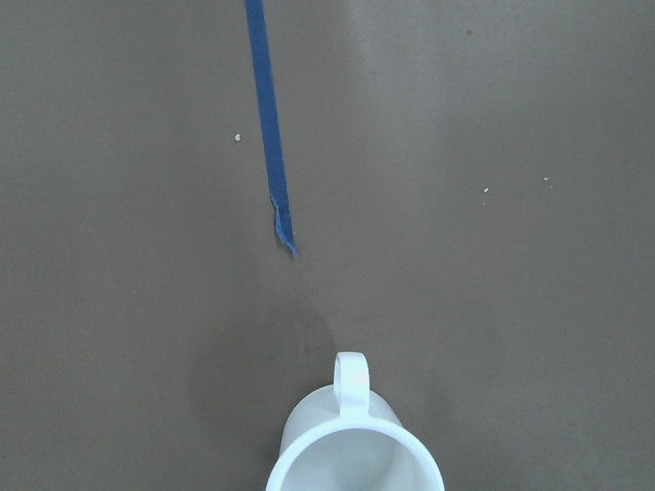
Q1. From the camera, how far is the point at (351, 34)?
A) 74.3 cm B) 37.7 cm C) 53.0 cm D) 26.9 cm
A1. D) 26.9 cm

Q2. From the camera, how far is the point at (391, 358)?
A) 26.9 cm B) 53.3 cm
A2. A) 26.9 cm

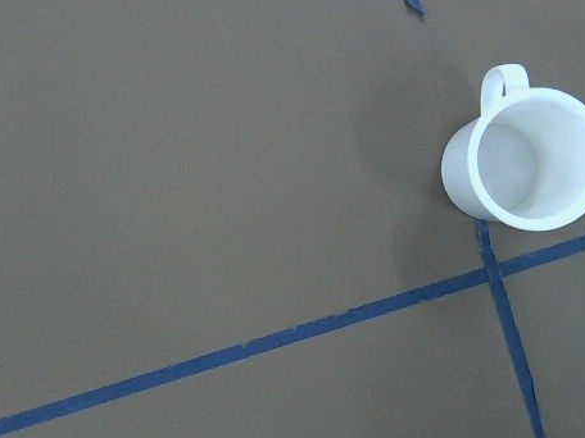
Q3. From the camera, how far is the point at (536, 106)?
A) 17.3 cm B) 34.4 cm C) 68.6 cm
A3. B) 34.4 cm

Q4. From the camera, how far is the point at (316, 332)?
A) 38.4 cm B) 18.8 cm C) 161.3 cm D) 78.7 cm
A4. A) 38.4 cm

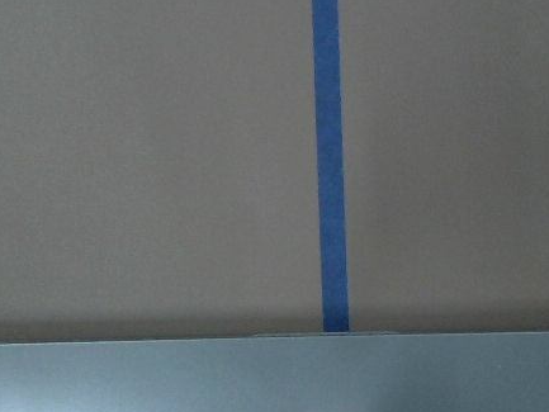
Q5. From the camera, how far is the point at (525, 86)?
A) 8.9 cm B) 22.2 cm C) 35.0 cm D) 14.1 cm
A5. B) 22.2 cm

Q6. From the camera, how far is the point at (425, 156)?
A) 40.1 cm B) 22.6 cm
A6. B) 22.6 cm

